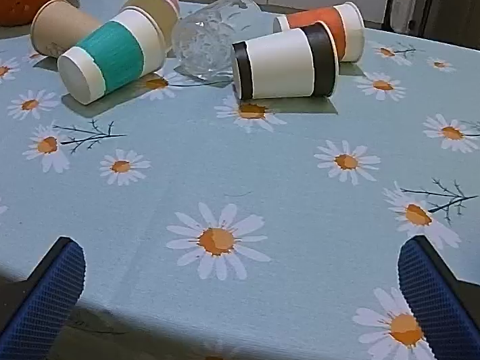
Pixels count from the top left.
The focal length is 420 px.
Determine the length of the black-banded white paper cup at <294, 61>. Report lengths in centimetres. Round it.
Probably 10 centimetres.
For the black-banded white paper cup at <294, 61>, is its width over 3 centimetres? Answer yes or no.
Yes.
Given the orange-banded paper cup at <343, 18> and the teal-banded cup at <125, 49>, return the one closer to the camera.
The teal-banded cup is nearer.
